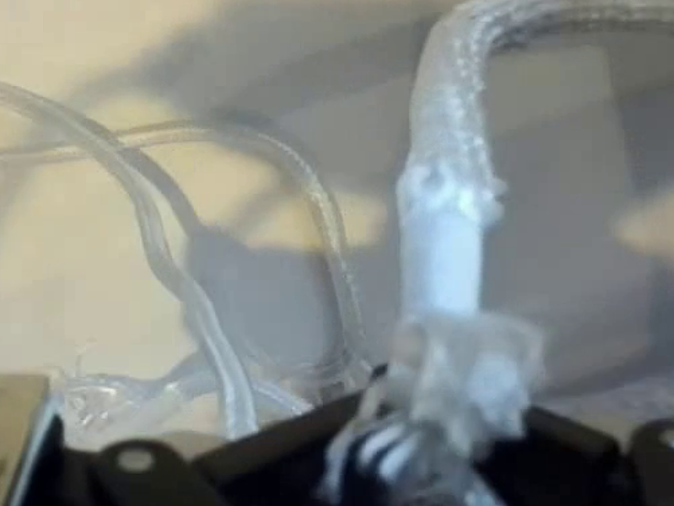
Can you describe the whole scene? Several clear or whitish cables or tubes curve in front of a pale, shadowed surface. A thicker white one on the right bends down towards dark gripper parts along the bottom edge. The image is rather blurry.
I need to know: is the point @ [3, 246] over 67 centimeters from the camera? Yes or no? No
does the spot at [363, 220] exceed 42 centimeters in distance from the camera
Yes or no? No
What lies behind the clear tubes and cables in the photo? A pale surface with grey shadows across it is behind them.
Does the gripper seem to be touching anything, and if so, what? It seems to be touching the thick whitish cable or tube with a crumpled, see-through wrapping at its lower end, though the blur makes it hard to be certain.
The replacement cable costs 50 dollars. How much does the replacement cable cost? The replacement cable costs 50 dollars.
